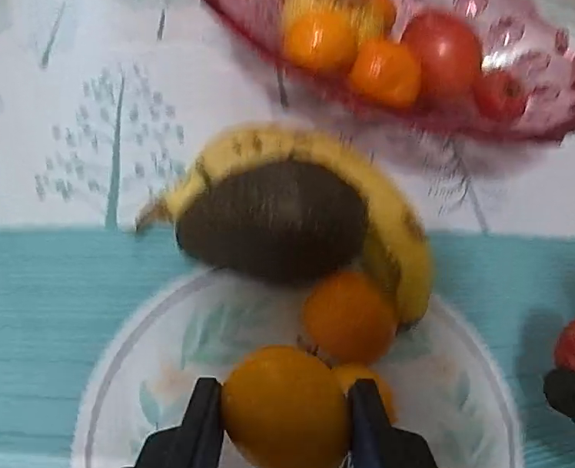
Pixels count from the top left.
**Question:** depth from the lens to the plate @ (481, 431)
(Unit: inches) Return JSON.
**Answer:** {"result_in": 8}

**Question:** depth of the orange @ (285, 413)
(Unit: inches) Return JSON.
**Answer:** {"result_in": 4}

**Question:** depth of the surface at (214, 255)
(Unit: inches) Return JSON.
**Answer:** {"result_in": 8}

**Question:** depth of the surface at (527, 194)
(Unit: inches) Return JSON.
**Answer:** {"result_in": 11}

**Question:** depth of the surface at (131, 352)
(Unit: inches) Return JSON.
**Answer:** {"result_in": 8}

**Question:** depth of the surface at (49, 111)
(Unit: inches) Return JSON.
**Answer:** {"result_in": 10}

